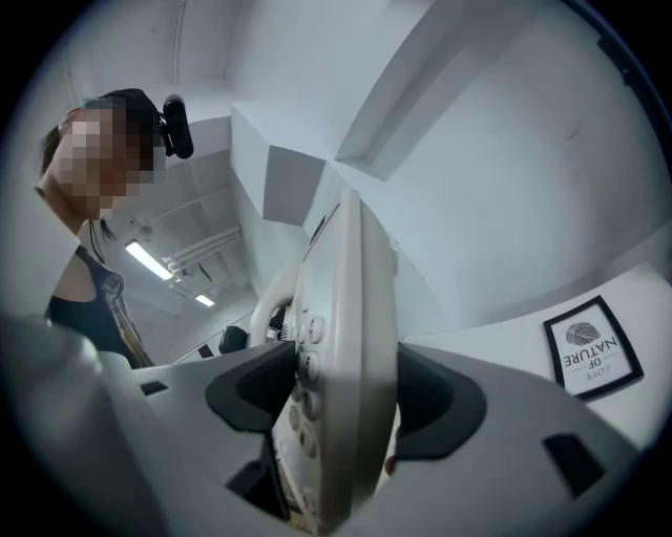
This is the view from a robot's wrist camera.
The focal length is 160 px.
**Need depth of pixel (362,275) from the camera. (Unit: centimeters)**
8.6 centimeters

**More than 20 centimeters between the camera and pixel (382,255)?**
No

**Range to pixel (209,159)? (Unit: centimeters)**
130.5 centimeters

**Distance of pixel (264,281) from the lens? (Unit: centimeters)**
263.7 centimeters

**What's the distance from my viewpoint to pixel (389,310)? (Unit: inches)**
3.4 inches

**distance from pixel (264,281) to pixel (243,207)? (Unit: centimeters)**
136.8 centimeters

